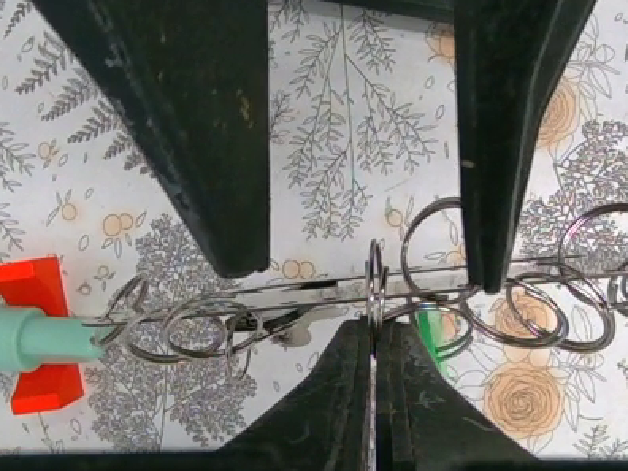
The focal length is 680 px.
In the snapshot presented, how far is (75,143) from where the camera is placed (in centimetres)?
36.8

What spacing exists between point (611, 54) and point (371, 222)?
14.4 cm

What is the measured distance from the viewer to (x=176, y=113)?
10.3 centimetres

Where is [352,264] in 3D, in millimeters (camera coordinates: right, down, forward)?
(21, 15, 347)

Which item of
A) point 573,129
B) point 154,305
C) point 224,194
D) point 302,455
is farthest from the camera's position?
point 154,305

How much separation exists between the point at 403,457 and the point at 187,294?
0.971 feet

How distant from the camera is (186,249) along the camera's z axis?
14.20 inches

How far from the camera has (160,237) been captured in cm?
36.3

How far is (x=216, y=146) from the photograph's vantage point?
0.114 m

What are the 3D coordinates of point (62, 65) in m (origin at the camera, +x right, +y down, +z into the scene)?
(-0.127, -0.087, 0.368)

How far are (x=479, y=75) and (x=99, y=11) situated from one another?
4.9 centimetres

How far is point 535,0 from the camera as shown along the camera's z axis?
7.4cm

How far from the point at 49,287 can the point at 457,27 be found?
32.1 centimetres

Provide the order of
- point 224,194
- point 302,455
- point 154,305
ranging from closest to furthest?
point 302,455, point 224,194, point 154,305

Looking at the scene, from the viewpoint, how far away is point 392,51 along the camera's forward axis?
0.339 m

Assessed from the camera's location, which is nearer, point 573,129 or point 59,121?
point 573,129

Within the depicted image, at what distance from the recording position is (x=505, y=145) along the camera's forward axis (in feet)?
0.289

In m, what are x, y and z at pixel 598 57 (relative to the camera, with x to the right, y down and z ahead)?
(0.140, -0.088, 0.322)

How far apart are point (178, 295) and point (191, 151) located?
0.264m

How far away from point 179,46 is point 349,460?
64 mm

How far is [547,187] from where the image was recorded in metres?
0.329

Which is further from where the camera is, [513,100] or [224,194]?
[224,194]

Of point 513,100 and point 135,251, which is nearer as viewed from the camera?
point 513,100
